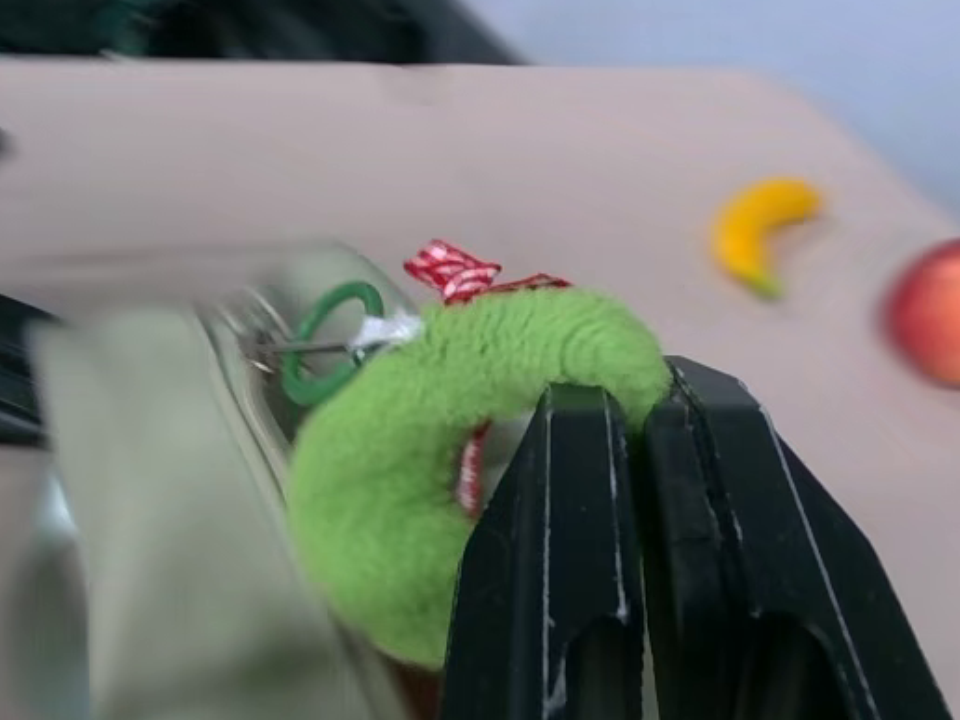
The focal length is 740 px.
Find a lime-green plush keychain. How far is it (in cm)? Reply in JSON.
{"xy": [376, 520], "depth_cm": 9.9}
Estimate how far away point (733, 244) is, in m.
0.48
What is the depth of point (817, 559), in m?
0.06
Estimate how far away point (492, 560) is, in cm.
6.2
